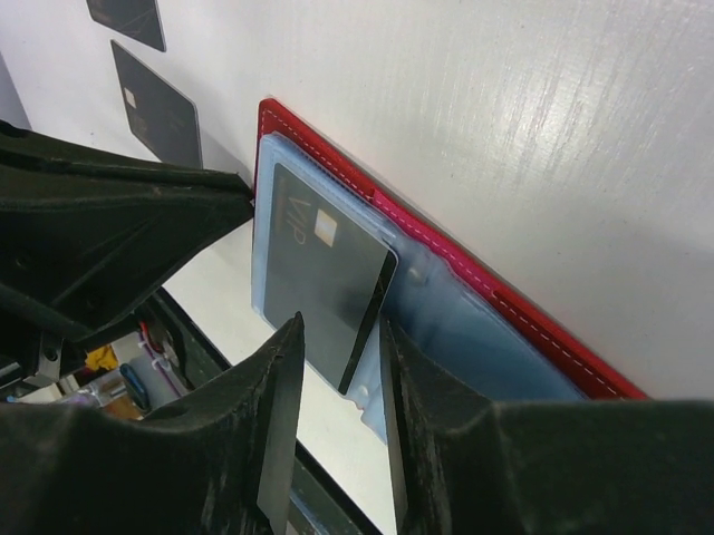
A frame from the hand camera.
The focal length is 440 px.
(1) hey, quick one: if someone slid the black plastic card lettered VIP at pixel column 135, row 19 over to the dark red folding card holder at pixel column 596, row 378, would it be getting closer to the camera or farther from it?
Solution: closer
(2) Look at the black plastic card lettered VIP at pixel column 135, row 19: is the dark red folding card holder at pixel column 596, row 378 to its left or its right in the photo?
Solution: right
(3) To reach the dark red folding card holder at pixel column 596, row 378, which vertical direction in the picture must the black plastic card lettered VIP at pixel column 135, row 19 travel?
Solution: down
